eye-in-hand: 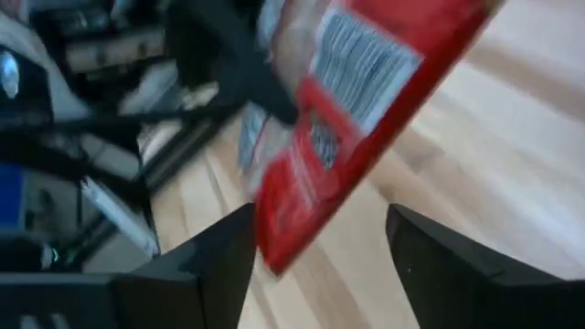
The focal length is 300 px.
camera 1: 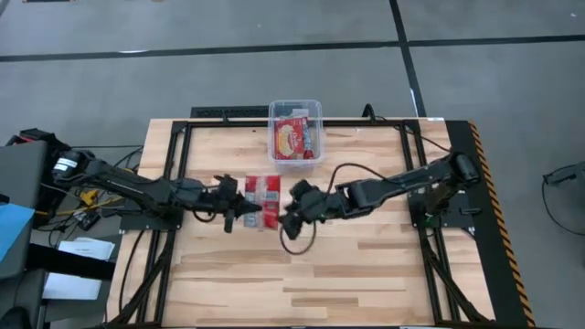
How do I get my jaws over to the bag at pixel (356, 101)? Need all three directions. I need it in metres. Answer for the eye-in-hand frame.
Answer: right 0.012, up 0.041 and forward 0.010
